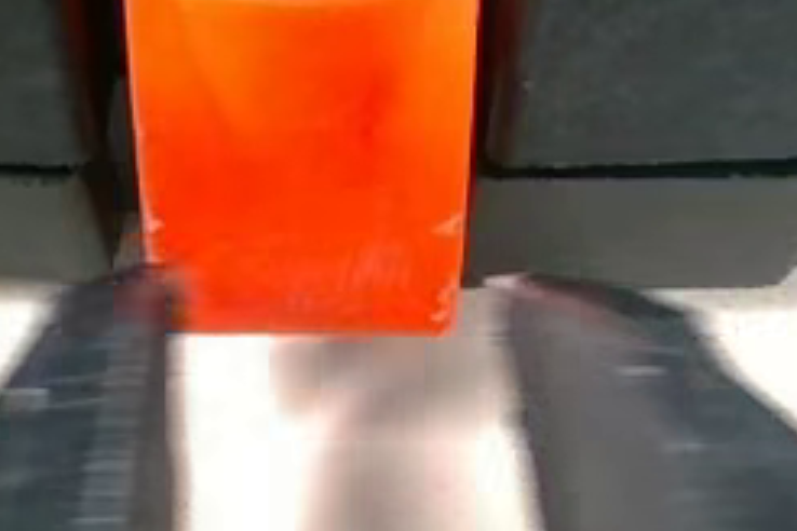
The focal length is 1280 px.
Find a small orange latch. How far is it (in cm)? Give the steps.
Location: (299, 134)
Opposite edges: (131, 129), (474, 129)
Size in the image = 474 - 131 = 343 px
Real size ≈ 2.8 cm
Distance from the camera = focal length · real size / size in the image = 1280 · 2.8 / 343 = 10.4 cm
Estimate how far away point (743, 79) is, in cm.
10.3
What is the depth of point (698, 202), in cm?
11.7
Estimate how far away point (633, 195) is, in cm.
11.6
